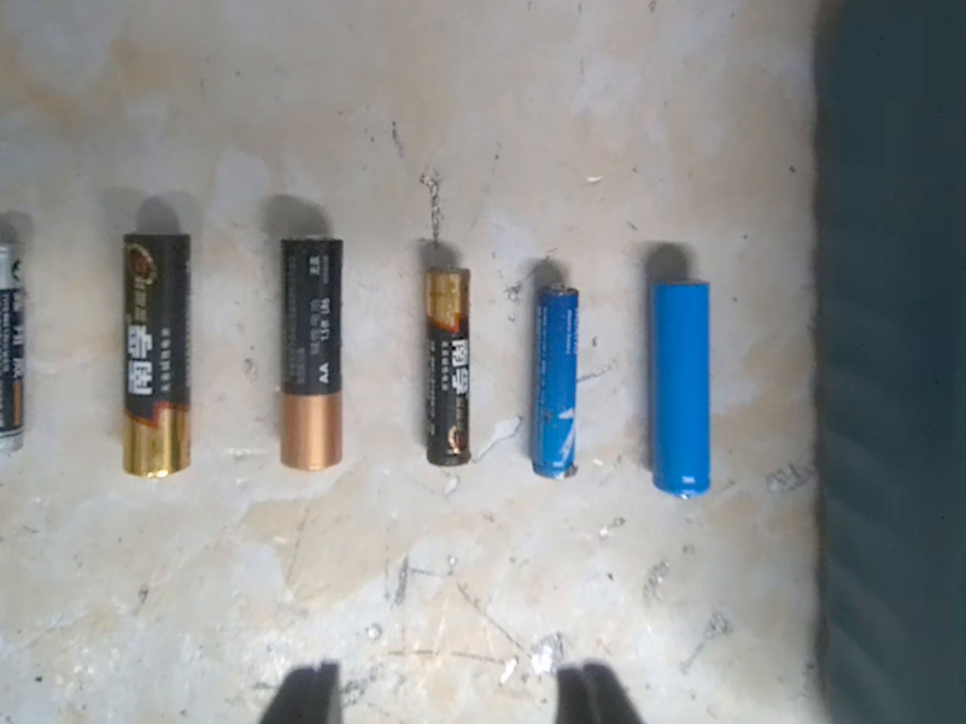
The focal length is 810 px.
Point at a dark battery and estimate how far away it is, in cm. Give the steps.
Position in the image: (156, 255)
Edges: (156, 234), (156, 476)
Span in pixels = 476 - 234 = 242 px
True span: about 4.9 cm
Depth = focal length * true span / span in pixels = 810 * 4.9 / 242 = 16.4 cm
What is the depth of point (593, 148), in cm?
20.0
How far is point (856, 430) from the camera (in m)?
0.188
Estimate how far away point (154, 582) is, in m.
0.186
